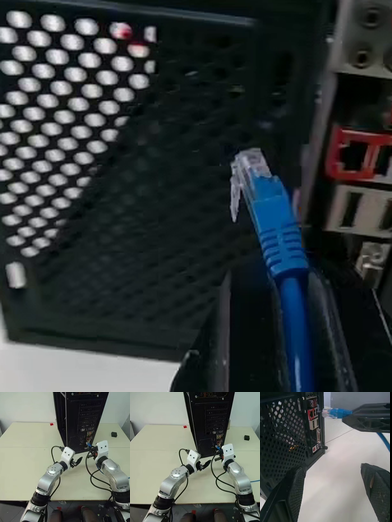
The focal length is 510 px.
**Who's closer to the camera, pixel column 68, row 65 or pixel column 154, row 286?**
pixel column 68, row 65

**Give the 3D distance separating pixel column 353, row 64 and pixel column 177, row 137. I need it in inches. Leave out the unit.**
2.5

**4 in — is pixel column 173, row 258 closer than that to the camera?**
no

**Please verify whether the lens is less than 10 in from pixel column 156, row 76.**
yes

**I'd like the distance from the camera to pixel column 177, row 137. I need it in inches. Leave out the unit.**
7.1

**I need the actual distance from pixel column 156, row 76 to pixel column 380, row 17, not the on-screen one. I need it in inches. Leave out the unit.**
2.8

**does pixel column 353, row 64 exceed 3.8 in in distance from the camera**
yes

